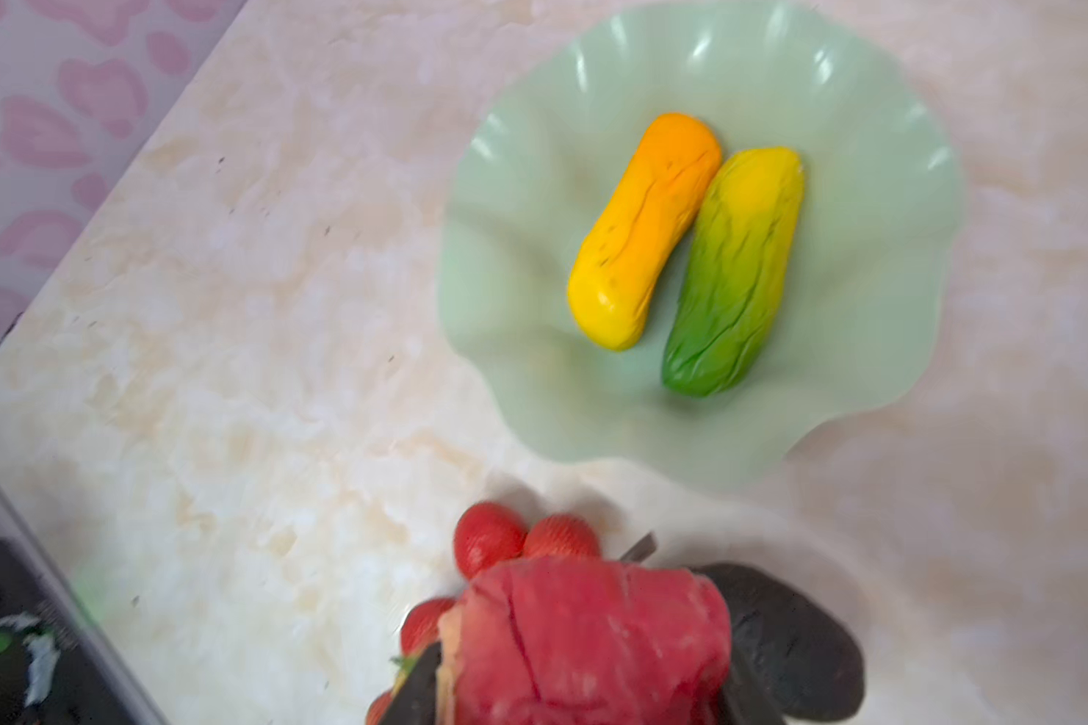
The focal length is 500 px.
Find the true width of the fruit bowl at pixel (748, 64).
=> Probably around 21.2 cm.
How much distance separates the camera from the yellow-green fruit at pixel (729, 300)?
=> Around 22.1 cm.
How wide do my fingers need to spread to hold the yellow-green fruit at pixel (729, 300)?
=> 4.3 cm wide.
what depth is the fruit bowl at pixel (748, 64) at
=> It's roughly 24.6 cm from the lens.
